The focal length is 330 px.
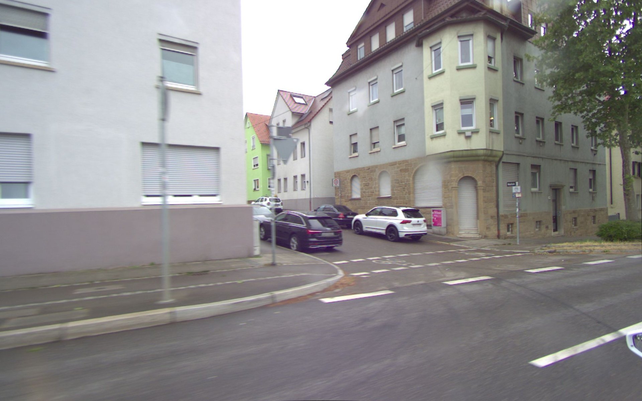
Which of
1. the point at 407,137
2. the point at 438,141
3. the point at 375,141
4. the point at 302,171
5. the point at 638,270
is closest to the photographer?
the point at 638,270

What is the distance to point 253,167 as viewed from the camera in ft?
139

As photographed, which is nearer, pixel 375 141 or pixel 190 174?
pixel 190 174

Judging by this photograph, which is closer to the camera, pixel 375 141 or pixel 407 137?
pixel 407 137

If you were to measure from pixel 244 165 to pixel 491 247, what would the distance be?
1039 centimetres

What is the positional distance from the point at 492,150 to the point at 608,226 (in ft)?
19.7

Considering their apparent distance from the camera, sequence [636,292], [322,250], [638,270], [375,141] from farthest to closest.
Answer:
1. [375,141]
2. [322,250]
3. [638,270]
4. [636,292]

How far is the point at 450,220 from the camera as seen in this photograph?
17.9 m

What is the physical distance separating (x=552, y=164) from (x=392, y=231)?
552 inches

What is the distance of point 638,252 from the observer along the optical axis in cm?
1177

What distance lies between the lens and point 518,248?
13400 mm

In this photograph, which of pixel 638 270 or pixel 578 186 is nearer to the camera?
pixel 638 270

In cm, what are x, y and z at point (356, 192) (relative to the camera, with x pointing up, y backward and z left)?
(76, -2509, -254)

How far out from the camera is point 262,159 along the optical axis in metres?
40.8

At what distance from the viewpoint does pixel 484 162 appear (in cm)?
1781

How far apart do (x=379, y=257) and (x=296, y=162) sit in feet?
74.7

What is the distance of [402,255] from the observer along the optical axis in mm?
11234

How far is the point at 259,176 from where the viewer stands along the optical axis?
40.9m

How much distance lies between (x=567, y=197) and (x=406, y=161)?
12594mm

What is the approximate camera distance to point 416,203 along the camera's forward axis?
66.6ft

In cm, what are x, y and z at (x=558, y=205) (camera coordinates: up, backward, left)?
(-17, -2253, -1609)

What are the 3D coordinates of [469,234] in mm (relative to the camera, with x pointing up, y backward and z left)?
(-1579, -17415, -7717)

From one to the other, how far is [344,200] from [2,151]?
2065 cm
